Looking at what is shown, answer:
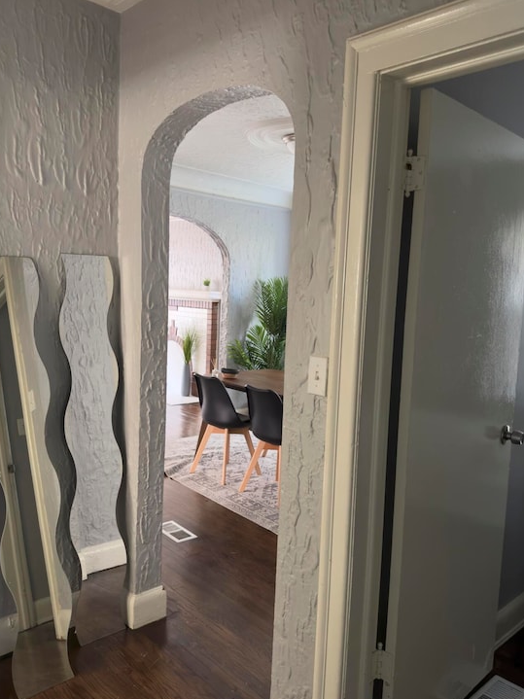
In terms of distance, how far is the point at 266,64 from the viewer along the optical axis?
5.79 feet

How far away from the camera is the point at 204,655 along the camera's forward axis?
234 cm

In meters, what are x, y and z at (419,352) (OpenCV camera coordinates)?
(0.44, 0.01, 1.66)

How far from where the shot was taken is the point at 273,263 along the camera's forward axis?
7141mm

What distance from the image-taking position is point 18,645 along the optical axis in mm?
2280

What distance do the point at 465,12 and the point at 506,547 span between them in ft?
6.58

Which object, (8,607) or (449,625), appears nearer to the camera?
(449,625)

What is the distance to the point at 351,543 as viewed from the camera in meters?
1.58

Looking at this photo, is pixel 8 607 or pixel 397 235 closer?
pixel 397 235

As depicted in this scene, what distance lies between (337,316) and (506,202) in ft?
2.69

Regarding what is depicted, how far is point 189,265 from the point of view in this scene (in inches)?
314

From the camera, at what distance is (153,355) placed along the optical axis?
2.47m

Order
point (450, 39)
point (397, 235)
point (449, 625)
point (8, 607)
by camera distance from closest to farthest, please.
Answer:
1. point (450, 39)
2. point (397, 235)
3. point (449, 625)
4. point (8, 607)

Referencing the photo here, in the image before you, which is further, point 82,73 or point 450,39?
point 82,73

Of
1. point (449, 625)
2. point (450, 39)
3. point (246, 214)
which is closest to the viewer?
point (450, 39)

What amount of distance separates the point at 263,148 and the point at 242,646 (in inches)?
149

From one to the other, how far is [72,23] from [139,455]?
1681 millimetres

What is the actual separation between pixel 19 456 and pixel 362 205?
161 centimetres

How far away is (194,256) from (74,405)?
5.76 meters

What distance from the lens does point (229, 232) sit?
6.62m

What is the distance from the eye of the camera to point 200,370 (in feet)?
25.3

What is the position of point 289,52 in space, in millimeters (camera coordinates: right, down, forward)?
(77, -839, 1692)

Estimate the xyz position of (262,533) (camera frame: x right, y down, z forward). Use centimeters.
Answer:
(1, 108, 352)
